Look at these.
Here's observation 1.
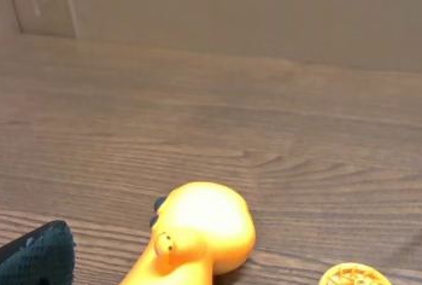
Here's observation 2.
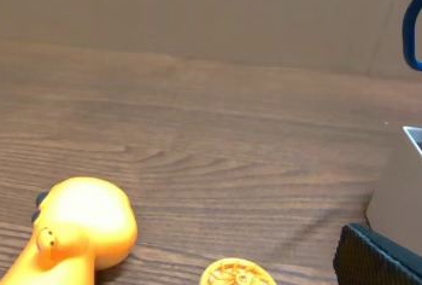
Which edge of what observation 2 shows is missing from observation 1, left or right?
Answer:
right
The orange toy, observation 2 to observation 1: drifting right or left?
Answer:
right
